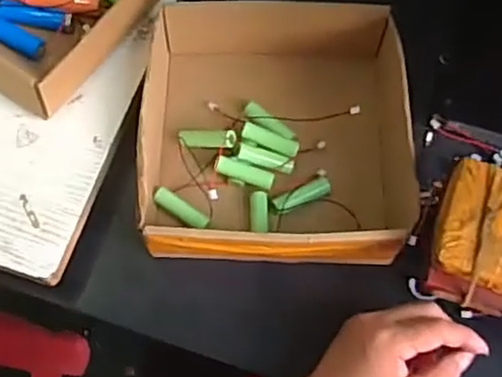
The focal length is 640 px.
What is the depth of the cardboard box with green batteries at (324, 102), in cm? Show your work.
Endpoints: (136, 143), (415, 143)
Physical size ≈ 22.7 cm
Apparent size = 415 − 136 = 279 px
Distance = focal length × physical size ÷ apparent size = 640 × 22.7 ÷ 279 = 52.1 cm
